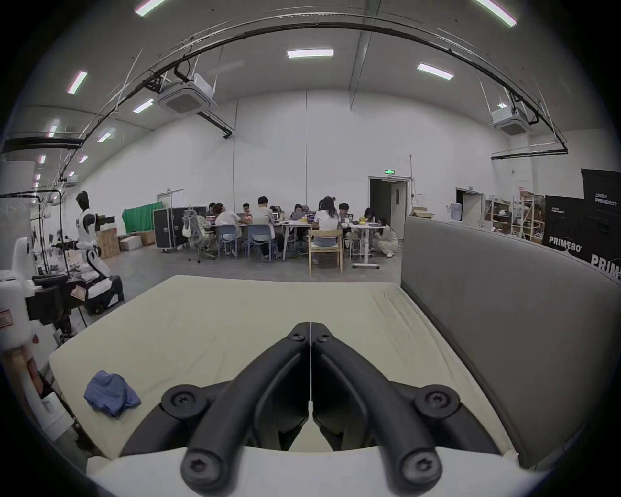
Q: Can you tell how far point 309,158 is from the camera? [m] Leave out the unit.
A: 5.56
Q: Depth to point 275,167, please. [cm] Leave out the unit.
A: 566
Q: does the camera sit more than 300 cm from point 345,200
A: Yes.
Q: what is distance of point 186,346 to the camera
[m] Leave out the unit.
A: 0.61
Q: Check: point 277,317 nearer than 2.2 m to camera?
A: Yes.
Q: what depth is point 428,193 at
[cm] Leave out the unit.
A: 557
